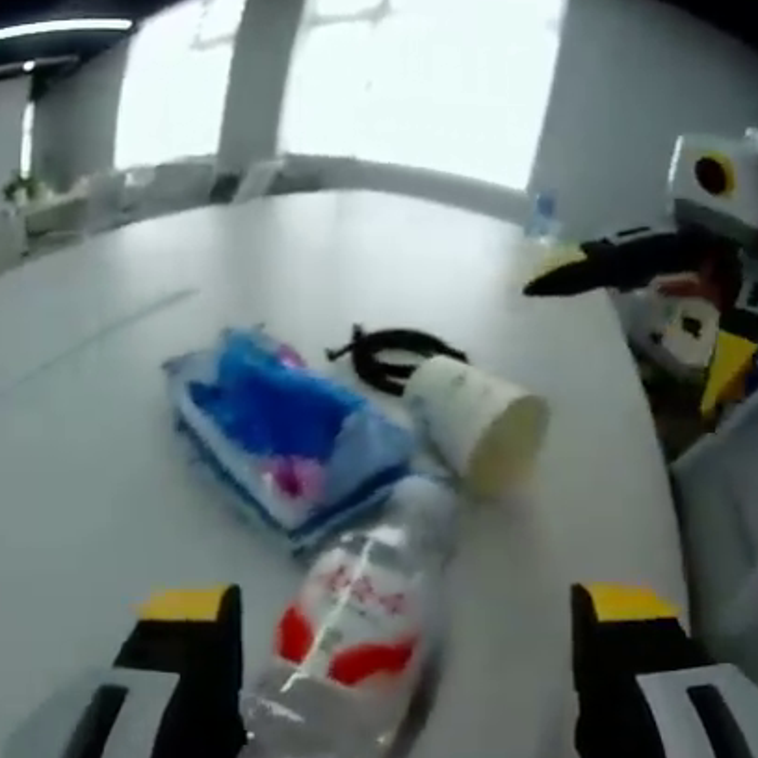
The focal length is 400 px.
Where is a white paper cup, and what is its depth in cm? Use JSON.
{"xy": [485, 424], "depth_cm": 21.0}
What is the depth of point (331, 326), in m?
0.40
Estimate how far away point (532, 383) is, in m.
0.38
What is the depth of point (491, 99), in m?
1.69
